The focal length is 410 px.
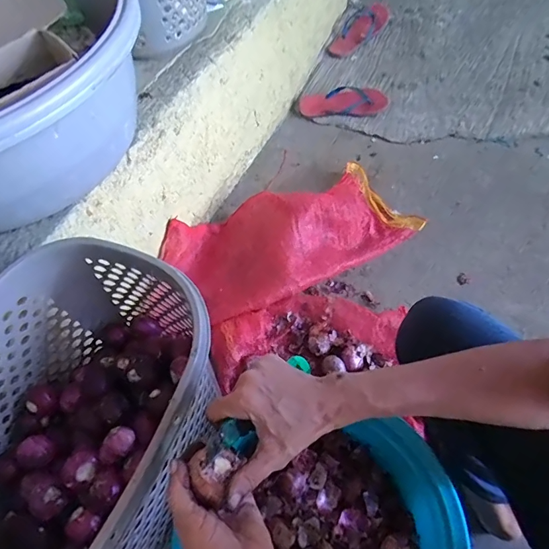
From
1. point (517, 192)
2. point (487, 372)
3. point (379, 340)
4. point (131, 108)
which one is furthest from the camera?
point (517, 192)

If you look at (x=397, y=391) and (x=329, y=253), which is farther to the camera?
(x=329, y=253)

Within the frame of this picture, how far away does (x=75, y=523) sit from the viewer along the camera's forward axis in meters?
0.544

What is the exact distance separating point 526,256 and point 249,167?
2.483ft

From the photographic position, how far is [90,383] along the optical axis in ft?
2.111

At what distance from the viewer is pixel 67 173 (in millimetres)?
652

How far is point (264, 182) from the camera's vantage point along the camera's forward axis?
1.185 m

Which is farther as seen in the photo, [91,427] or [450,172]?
[450,172]

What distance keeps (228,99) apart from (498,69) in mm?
957

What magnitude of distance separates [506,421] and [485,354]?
62 mm

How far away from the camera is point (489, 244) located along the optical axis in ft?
3.282

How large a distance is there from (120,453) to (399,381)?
402mm

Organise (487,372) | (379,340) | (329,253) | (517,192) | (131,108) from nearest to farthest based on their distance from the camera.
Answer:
(487,372) → (131,108) → (379,340) → (329,253) → (517,192)

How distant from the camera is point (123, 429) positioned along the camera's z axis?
569 millimetres

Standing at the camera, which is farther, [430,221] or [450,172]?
[450,172]

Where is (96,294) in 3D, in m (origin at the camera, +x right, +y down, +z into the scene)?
(-0.280, 0.031, 0.650)

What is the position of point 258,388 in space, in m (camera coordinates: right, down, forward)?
(-0.014, 0.106, 0.381)

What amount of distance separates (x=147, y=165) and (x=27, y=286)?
0.340 meters

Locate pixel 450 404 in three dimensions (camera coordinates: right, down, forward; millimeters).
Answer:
(158, 117, 370)

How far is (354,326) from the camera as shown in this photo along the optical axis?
0.876m

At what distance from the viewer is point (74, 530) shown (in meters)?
0.542

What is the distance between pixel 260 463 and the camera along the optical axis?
362mm

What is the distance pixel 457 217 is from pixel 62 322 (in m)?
0.917
